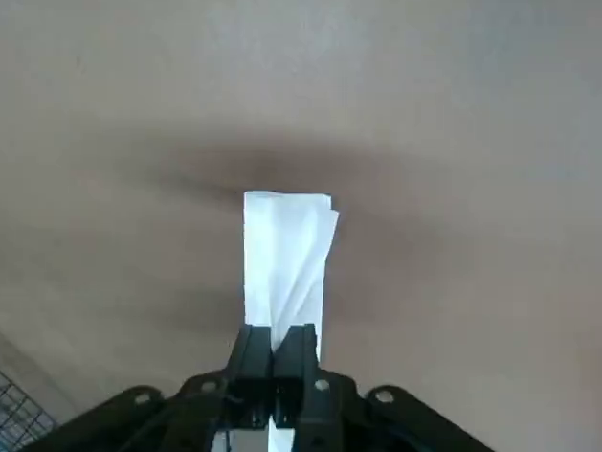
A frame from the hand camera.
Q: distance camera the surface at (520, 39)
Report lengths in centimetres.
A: About 18.5 centimetres.
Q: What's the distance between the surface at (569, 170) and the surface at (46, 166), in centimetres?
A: About 29.2 centimetres.
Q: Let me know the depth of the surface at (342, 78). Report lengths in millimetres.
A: About 190 millimetres.
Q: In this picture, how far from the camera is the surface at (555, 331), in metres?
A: About 0.239 metres.
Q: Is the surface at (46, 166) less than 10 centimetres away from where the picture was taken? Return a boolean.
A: False
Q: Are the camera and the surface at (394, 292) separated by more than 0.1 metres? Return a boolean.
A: True
